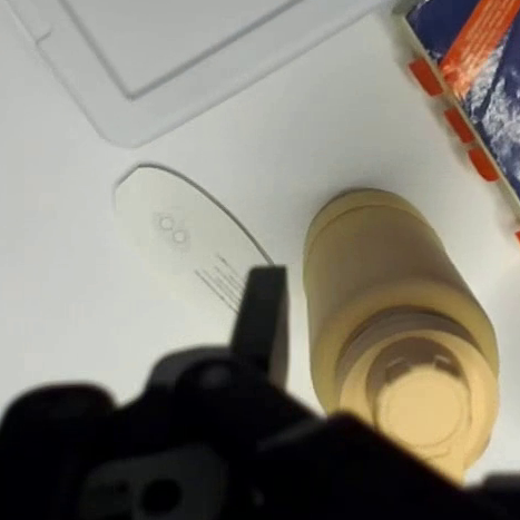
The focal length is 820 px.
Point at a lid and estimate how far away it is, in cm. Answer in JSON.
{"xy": [417, 375], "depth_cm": 31.9}
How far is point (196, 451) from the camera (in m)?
0.112
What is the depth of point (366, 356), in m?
0.338
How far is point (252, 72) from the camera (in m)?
0.424
